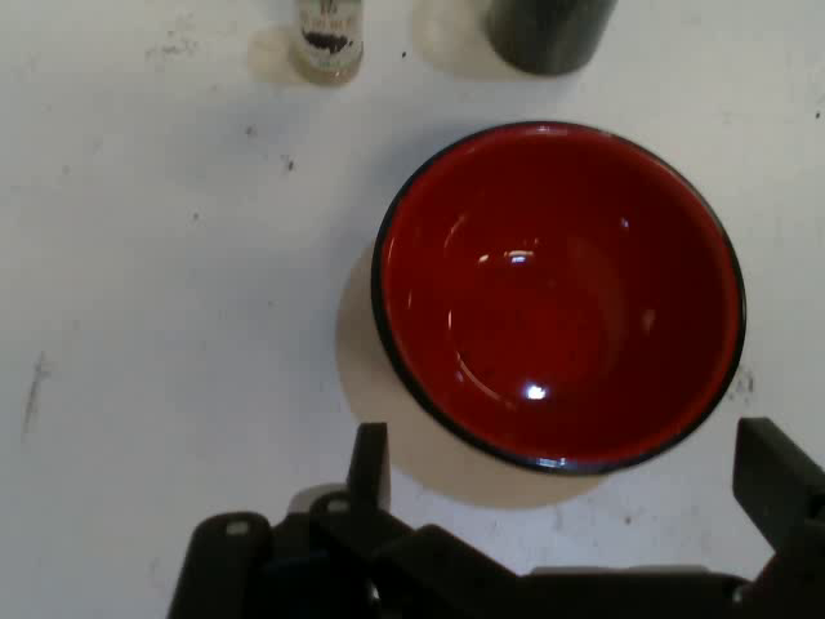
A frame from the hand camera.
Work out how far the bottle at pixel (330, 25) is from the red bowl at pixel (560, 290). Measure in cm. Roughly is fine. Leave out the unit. 17
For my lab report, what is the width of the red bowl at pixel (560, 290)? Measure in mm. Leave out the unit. 157
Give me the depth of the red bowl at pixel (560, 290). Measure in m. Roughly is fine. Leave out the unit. 0.39
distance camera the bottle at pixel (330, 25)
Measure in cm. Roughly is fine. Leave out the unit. 38
